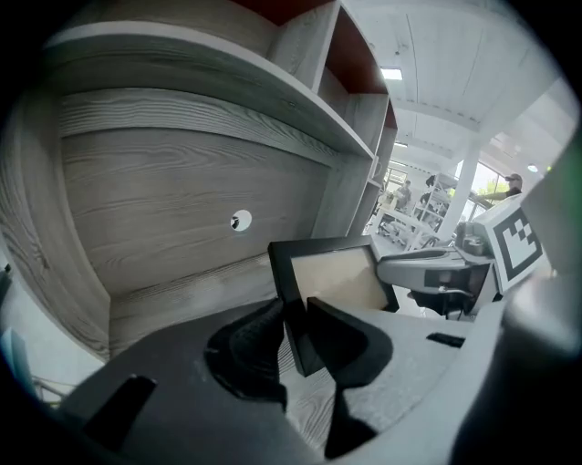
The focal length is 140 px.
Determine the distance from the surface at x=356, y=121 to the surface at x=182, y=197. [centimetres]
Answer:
50 cm
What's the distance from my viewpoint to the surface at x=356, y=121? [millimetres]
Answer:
337 mm
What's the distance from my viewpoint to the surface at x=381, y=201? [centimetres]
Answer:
259 cm
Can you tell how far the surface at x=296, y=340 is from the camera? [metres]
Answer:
0.10 m
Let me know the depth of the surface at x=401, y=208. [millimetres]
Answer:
2648 mm
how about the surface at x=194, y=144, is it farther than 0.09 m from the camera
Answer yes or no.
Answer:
yes
